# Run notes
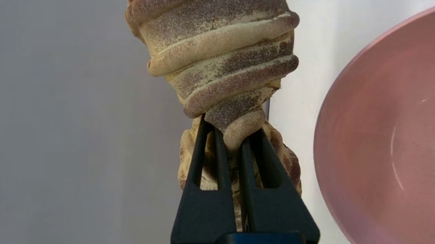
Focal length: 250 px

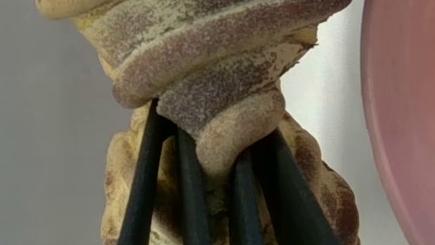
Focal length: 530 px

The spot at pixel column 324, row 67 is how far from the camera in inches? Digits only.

8.6

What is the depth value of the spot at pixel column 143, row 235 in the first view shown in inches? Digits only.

16.0

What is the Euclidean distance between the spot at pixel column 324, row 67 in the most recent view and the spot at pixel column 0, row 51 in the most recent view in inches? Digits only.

8.5

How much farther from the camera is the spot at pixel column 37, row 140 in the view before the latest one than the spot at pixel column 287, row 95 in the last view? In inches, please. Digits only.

4.1

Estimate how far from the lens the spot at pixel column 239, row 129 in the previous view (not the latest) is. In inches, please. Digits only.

4.0

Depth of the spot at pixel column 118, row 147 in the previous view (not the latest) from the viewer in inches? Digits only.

15.1

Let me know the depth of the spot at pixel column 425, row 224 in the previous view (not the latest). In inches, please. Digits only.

6.0

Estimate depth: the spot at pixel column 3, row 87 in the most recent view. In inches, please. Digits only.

13.1

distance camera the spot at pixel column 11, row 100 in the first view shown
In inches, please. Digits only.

12.7

